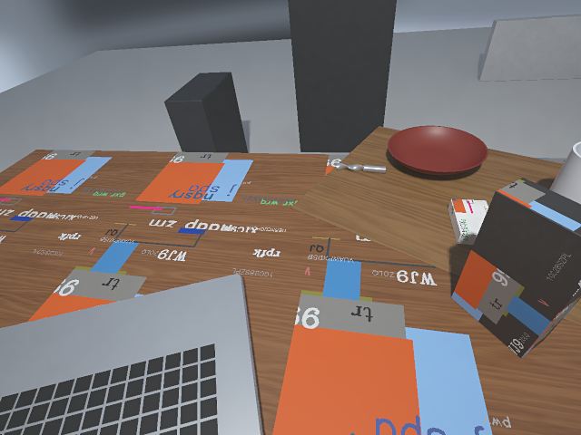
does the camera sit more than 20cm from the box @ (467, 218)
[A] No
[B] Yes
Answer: [B] Yes
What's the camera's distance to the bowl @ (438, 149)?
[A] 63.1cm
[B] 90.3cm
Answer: [A] 63.1cm
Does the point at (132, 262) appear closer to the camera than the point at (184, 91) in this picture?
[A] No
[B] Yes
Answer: [B] Yes
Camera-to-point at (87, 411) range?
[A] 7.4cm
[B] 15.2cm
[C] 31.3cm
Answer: [C] 31.3cm
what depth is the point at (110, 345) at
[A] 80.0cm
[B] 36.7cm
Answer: [B] 36.7cm
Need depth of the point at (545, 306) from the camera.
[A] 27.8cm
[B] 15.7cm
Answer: [A] 27.8cm
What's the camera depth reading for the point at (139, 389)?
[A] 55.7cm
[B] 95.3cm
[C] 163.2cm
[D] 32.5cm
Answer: [D] 32.5cm
